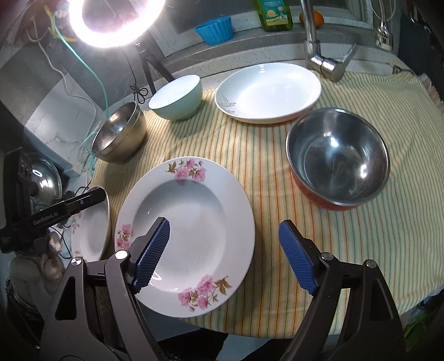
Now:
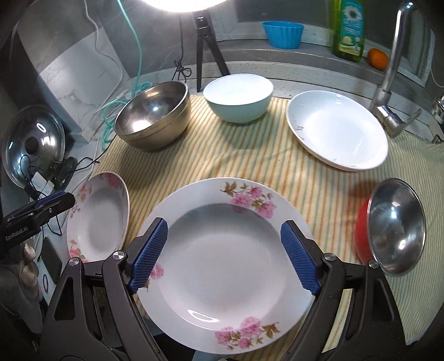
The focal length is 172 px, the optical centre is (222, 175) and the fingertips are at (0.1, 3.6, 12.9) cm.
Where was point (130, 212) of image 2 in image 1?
[112, 213]
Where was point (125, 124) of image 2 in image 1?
[100, 148]
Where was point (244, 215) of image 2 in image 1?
[186, 186]
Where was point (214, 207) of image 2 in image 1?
[163, 186]
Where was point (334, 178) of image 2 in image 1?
[268, 133]
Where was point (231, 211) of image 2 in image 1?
[177, 186]
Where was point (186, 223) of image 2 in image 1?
[146, 206]
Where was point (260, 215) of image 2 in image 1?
[196, 181]
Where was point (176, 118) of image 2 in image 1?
[131, 130]
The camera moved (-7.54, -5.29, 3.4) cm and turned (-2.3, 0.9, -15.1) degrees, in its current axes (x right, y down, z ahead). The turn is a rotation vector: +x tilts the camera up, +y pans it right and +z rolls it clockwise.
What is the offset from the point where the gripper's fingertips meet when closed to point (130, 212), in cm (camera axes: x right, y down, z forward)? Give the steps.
Match in image 1: (112, 213)
Lens distortion: too large to triangulate
Depth ≈ 23.4 cm
Right of the camera ≈ -14.3 cm
Down from the camera ≈ 5.8 cm
From the fingertips = (right, down, depth) - fingertips = (-14.3, 5.8, 23.4) - (0.1, 3.6, 12.9) = (-14.4, 2.2, 10.5) cm
Is that point where the fingertips would close? no
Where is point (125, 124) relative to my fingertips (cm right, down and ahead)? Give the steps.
Match in image 1: (100, 148)
Lens distortion: too large to triangulate
Depth ≈ 27.1 cm
Right of the camera ≈ -18.1 cm
Down from the camera ≈ -9.6 cm
From the fingertips = (right, down, depth) - fingertips = (-18.1, -9.6, 27.1) - (0.1, 3.6, 12.9) = (-18.2, -13.2, 14.2) cm
Is that point where the fingertips would close? no
